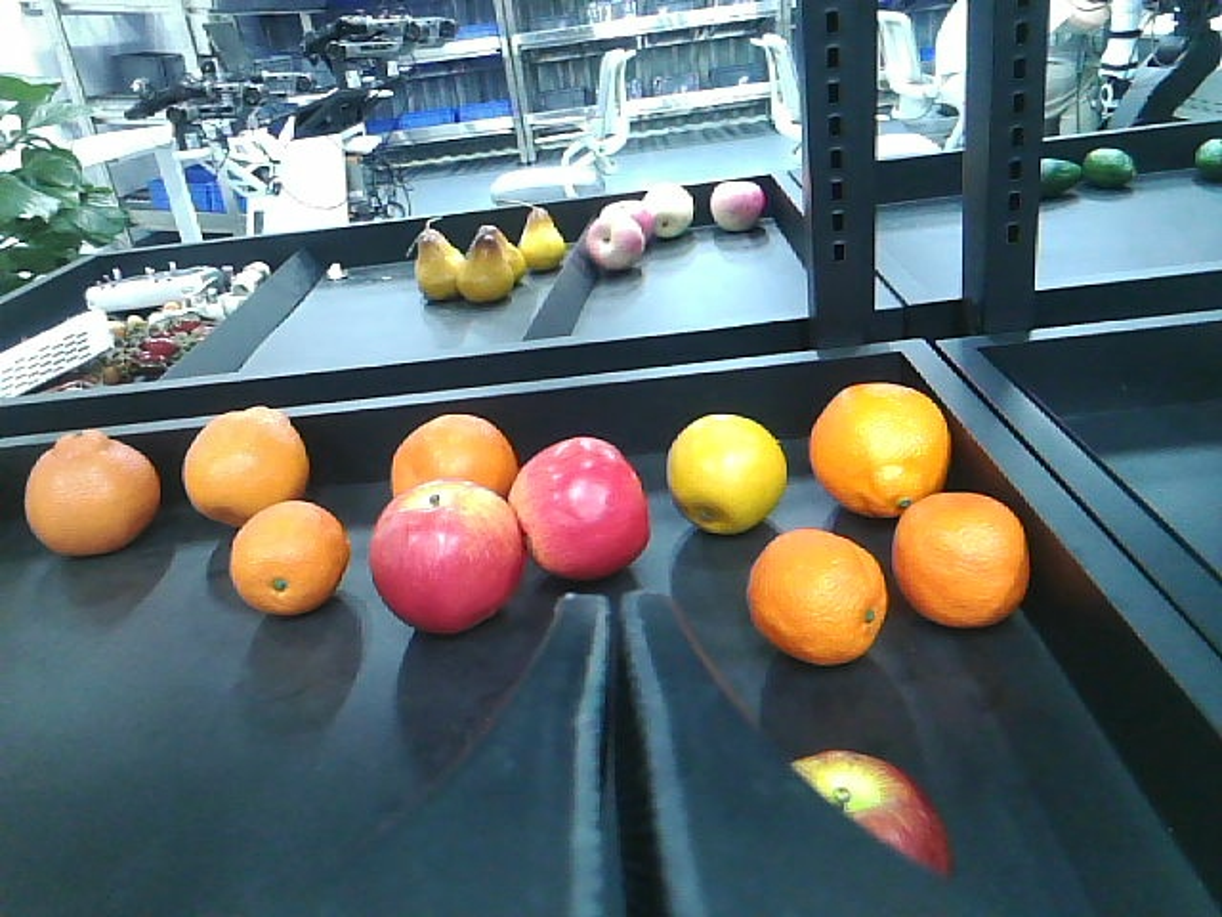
Input: How wide is the lemon, for grasping purposes?
Output: 8.0 cm
